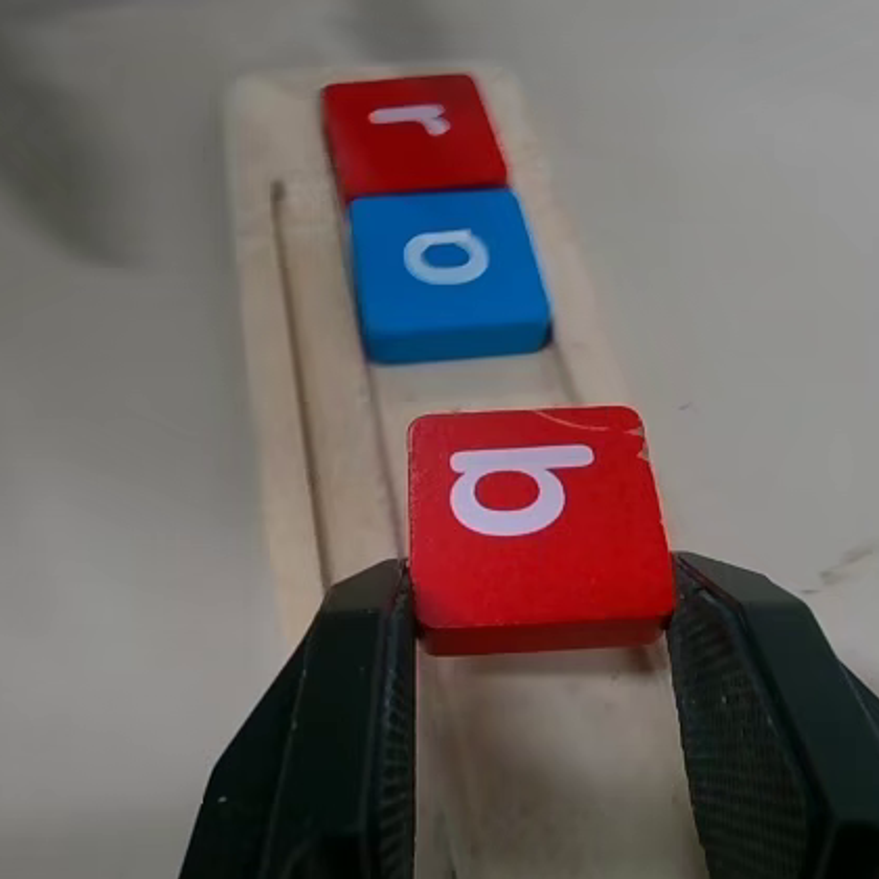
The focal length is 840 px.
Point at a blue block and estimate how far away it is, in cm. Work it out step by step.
Position in the image: (451, 287)
Edges: (355, 282), (539, 269)
Span in the image = √((539 − 355)² + (282 − 269)²) = 184 px
True span ≈ 3.1 cm
Depth = focal length × true span ÷ span in the image = 840 × 3.1 ÷ 184 = 14.2 cm
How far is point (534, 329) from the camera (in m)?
0.137
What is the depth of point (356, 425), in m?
0.128
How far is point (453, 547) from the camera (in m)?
0.097
